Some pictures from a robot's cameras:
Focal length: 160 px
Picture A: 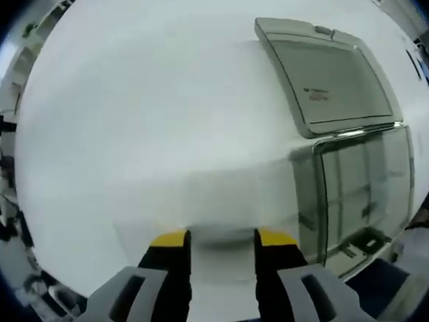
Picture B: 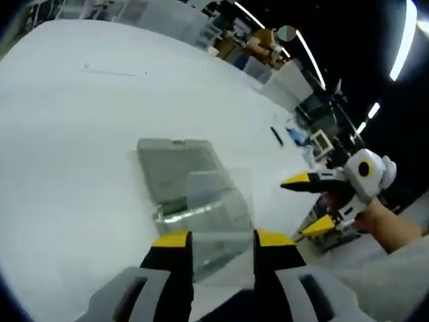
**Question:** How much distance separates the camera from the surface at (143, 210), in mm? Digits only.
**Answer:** 221

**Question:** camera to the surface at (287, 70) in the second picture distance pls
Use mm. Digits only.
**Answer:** 964

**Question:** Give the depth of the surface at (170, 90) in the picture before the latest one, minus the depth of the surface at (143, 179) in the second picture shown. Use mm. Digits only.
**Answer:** -120

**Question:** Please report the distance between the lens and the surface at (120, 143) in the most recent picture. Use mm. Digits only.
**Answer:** 253

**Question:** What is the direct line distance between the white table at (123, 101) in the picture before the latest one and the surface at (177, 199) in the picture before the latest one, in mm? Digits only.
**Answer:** 109

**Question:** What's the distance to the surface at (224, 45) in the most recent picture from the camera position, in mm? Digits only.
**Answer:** 3187

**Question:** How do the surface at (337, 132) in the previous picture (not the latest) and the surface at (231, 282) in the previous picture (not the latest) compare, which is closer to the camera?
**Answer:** surface at (337, 132) in the previous picture (not the latest)

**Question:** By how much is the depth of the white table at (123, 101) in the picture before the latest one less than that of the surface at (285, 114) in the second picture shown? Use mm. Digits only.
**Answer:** 1143

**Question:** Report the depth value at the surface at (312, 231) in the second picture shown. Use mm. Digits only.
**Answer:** 157

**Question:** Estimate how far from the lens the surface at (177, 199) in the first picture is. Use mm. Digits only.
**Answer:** 126

